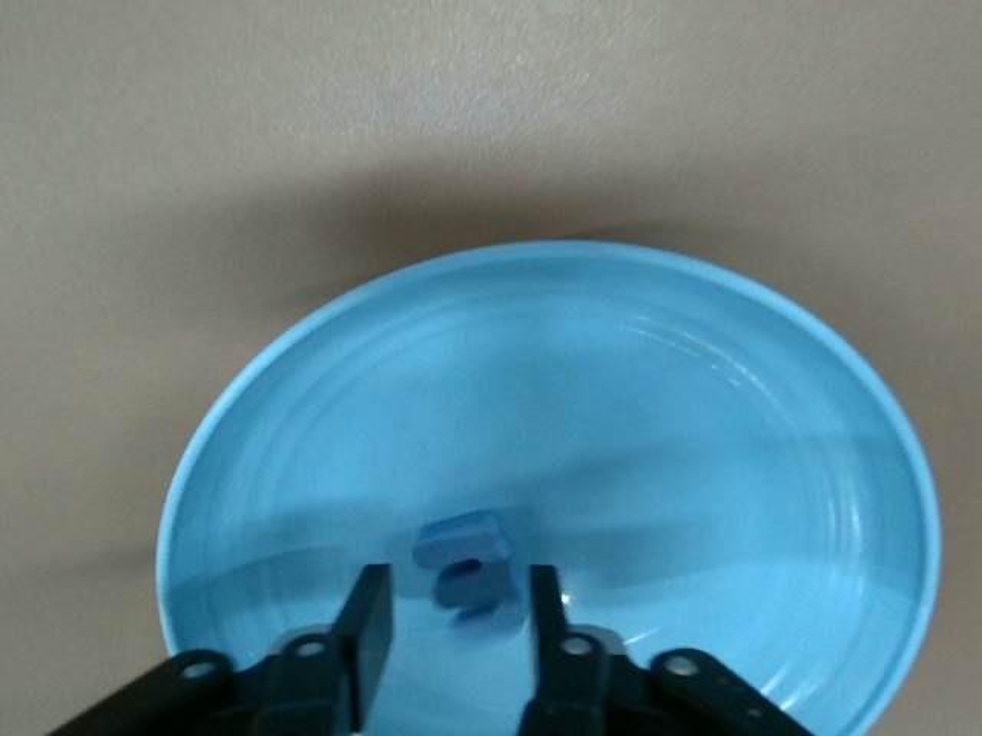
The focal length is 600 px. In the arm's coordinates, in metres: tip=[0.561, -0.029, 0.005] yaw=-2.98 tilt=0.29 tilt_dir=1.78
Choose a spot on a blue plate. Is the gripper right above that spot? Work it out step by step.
Blue plate: at (691, 399)
Spot straight below the gripper: (458, 599)
Gap right in the image: about 0.059 m
Gap up in the image: about 0.058 m
Image right, in the arm's axes = (cos(yaw), sin(yaw)) = (cos(-2.98), sin(-2.98)) = (-0.987, -0.161)
Image up, in the arm's axes = (-sin(yaw), cos(yaw)) = (0.161, -0.987)
Move = gap right * image right + gap up * image up = 0.059 * (-0.987, -0.161) + 0.058 * (0.161, -0.987) = (-0.049, -0.067) m
Goal = tip + move = (0.561, -0.029) + (-0.049, -0.067) = (0.512, -0.096) m
Length of the move = sqrt((-0.049)^2 + (-0.067)^2) = 0.083 m
Lined up (within 0.02 m)? 0.083 >= 0.02, so no
